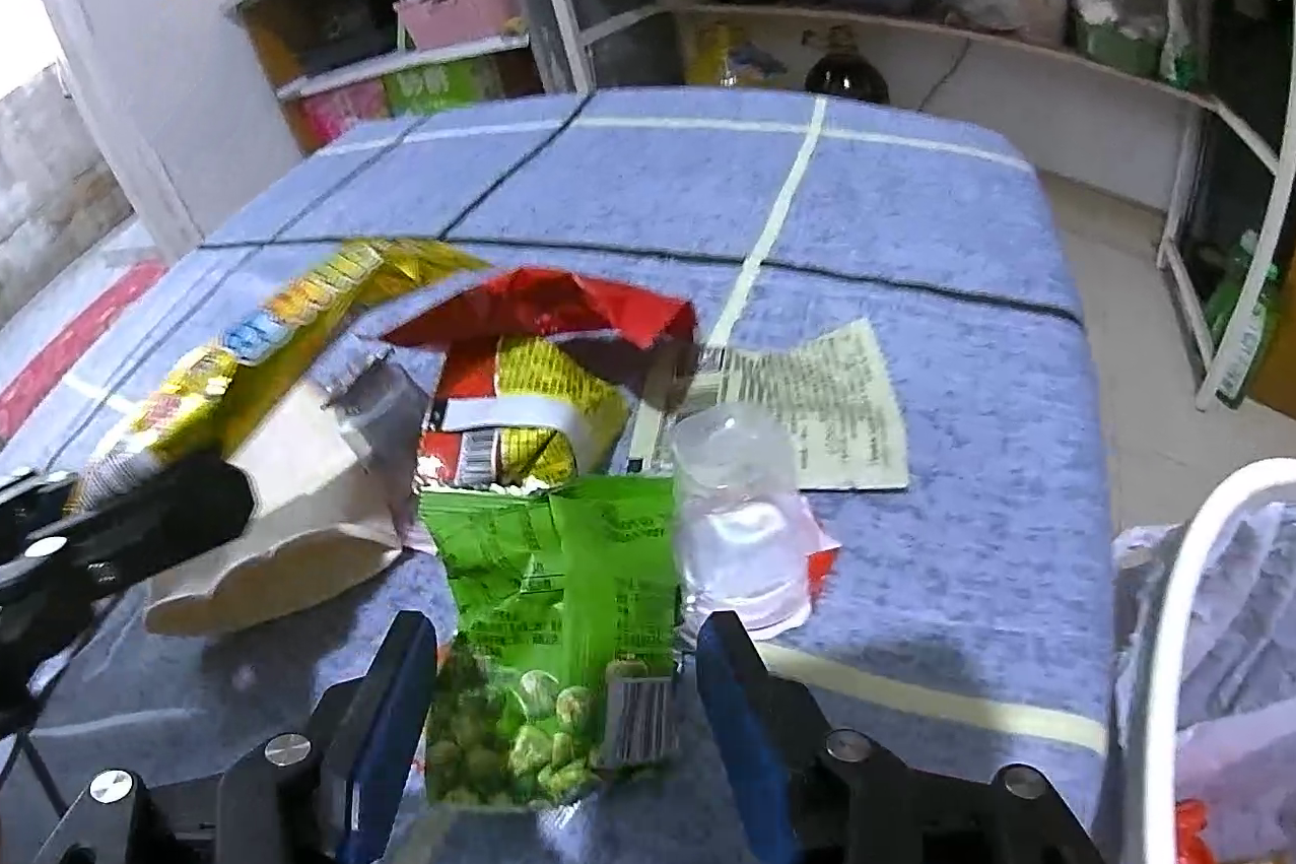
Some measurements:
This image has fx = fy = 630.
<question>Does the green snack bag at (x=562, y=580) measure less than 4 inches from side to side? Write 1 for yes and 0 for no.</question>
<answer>1</answer>
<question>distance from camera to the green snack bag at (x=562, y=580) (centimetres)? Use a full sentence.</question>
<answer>In this image, the depth of the green snack bag at (x=562, y=580) is roughly 12 centimetres.</answer>
